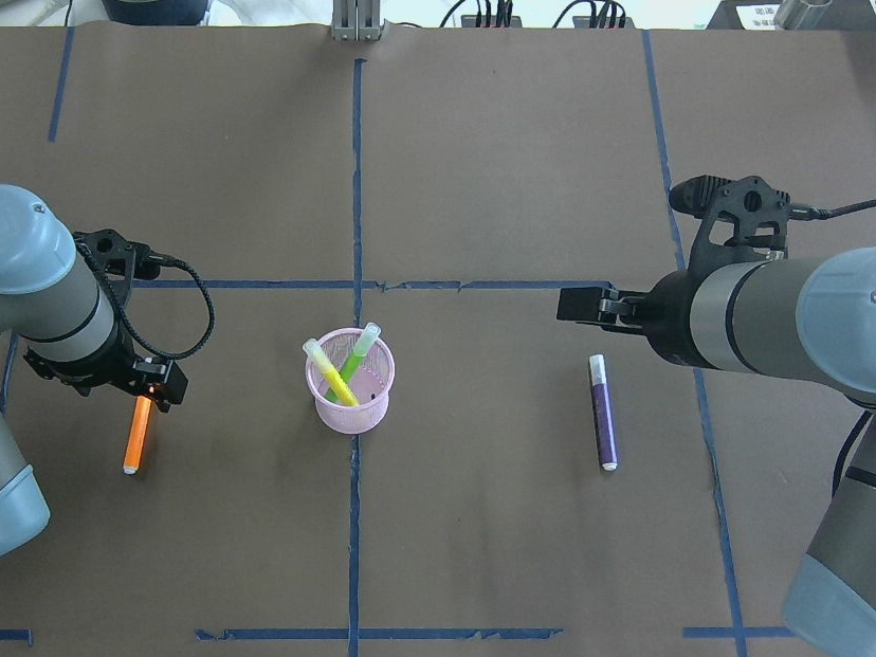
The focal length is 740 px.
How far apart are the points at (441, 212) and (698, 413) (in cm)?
38.9
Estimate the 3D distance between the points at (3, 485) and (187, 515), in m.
0.293
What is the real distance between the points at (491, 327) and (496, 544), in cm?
25.4
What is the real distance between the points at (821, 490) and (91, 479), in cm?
80.5
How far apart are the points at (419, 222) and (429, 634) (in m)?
0.488
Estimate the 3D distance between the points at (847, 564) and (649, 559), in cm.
35.8
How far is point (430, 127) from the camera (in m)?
0.982
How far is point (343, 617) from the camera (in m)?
0.762
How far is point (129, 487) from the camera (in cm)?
81.1
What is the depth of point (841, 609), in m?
0.437
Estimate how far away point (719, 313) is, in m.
0.478
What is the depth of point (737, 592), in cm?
77.4
